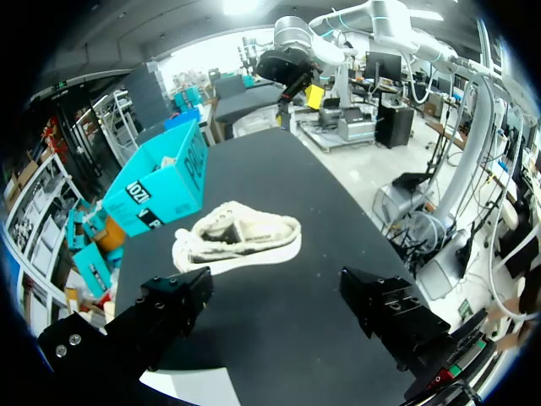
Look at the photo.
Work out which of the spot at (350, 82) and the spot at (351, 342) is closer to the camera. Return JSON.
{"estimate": "spot at (351, 342)"}
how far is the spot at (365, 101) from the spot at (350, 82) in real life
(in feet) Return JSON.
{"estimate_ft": 3.6}
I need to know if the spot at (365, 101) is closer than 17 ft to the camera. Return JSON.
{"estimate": true}
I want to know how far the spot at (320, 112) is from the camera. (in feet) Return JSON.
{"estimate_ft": 7.1}
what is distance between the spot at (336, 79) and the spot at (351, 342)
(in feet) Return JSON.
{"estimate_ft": 7.9}
